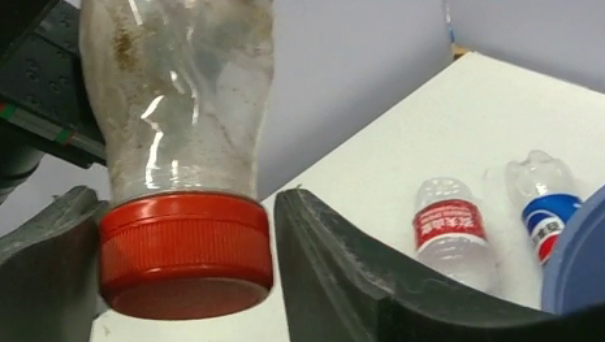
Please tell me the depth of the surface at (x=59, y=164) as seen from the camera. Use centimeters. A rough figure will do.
Close to 64 cm.
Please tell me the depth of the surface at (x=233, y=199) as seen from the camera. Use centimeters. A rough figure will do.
Close to 12 cm.
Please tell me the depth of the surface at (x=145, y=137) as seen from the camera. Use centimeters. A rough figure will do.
Close to 13 cm.
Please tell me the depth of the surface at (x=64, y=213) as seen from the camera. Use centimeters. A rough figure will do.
Close to 11 cm.
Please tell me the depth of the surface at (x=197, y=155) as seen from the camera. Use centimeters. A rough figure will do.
Close to 13 cm.
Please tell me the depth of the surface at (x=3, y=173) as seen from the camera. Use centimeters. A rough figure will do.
Close to 22 cm.
